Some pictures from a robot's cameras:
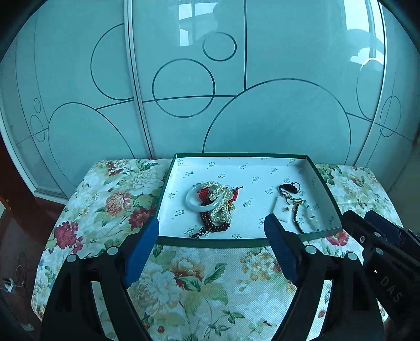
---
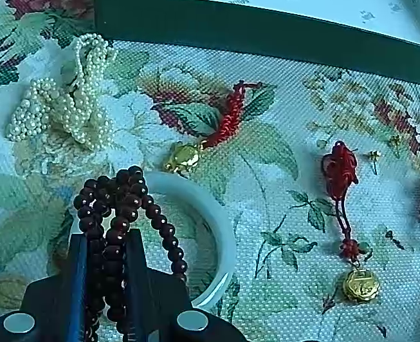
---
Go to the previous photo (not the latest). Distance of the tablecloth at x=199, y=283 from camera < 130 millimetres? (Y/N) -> N
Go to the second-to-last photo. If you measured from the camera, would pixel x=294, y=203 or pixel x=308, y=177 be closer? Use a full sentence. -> Of pixel x=294, y=203 and pixel x=308, y=177, the shallower in depth is pixel x=294, y=203.
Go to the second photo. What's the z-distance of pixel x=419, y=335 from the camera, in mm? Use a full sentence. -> Measured from the camera, pixel x=419, y=335 is 169 millimetres away.
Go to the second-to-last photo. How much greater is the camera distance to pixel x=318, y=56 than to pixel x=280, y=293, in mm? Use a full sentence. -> Along the optical axis, pixel x=318, y=56 is offset behind pixel x=280, y=293 by 69 millimetres.
